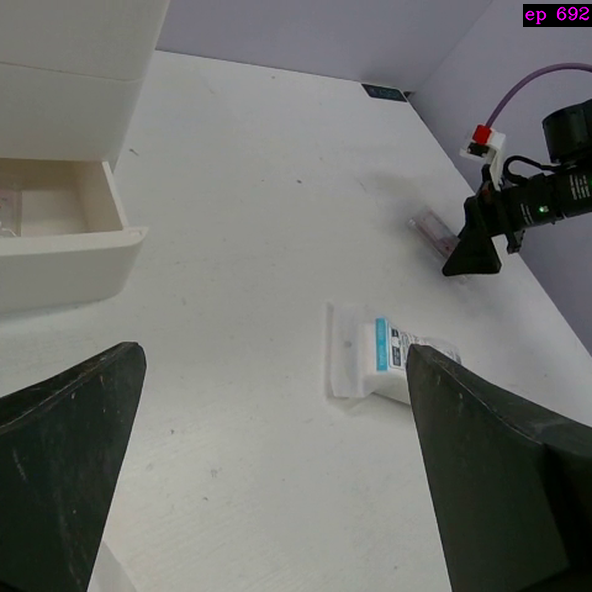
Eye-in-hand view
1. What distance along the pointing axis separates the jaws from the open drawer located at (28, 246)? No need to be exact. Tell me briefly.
14 centimetres or so.
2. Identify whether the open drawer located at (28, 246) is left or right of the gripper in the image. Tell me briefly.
Left, I think.
